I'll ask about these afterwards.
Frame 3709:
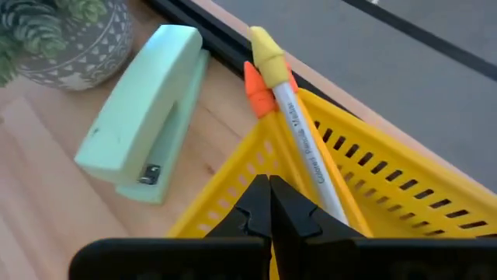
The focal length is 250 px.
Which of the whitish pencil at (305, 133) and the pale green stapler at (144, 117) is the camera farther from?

The pale green stapler

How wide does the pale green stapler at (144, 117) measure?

Approximately 5.3 cm

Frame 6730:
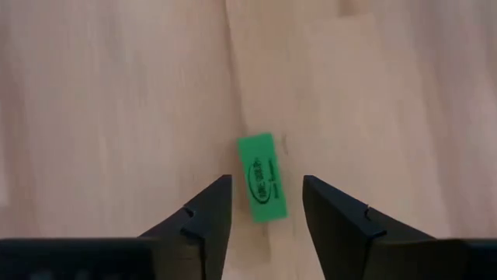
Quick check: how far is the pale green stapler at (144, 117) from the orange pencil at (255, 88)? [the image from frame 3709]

Approximately 6.4 cm

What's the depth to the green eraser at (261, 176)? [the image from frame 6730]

Approximately 14.0 cm

